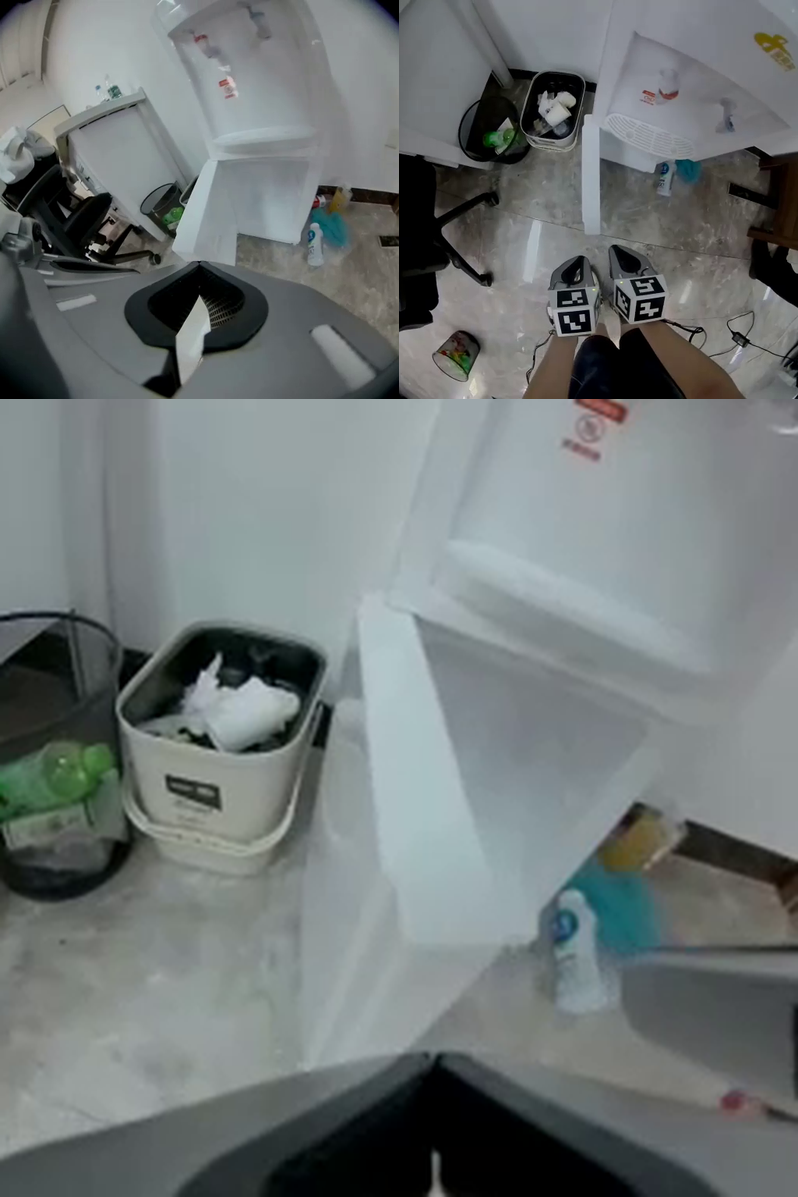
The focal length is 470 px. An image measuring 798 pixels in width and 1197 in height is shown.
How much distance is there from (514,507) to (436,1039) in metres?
0.524

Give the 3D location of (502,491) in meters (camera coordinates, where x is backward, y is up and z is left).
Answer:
(-0.291, 0.212, -0.069)

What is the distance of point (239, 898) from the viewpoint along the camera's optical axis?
1.856 feet

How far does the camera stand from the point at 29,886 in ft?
1.558

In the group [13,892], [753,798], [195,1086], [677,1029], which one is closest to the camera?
[677,1029]

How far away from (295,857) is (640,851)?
540 millimetres

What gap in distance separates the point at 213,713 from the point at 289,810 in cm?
13.5

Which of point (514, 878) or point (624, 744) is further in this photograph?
point (514, 878)

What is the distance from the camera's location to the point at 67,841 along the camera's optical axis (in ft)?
1.626

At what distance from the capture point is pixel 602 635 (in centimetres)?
29.2

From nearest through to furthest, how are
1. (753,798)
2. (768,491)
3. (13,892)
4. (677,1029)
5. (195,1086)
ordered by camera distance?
1. (677,1029)
2. (768,491)
3. (195,1086)
4. (13,892)
5. (753,798)

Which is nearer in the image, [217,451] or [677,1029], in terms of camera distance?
[677,1029]

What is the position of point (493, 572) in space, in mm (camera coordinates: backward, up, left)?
(-293, 149, -61)

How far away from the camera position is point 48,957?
0.449 m

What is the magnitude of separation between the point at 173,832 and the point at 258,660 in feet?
0.837

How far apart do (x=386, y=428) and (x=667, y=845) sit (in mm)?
699

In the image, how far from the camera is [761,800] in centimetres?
72.3

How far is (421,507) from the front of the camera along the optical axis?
288mm

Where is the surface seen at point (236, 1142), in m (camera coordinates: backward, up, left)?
(-0.063, -0.055, 0.027)

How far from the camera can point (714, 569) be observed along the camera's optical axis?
29.2 cm

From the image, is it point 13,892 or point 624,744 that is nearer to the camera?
point 624,744

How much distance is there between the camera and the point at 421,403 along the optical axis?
0.432 m

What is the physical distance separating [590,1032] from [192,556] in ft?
2.712
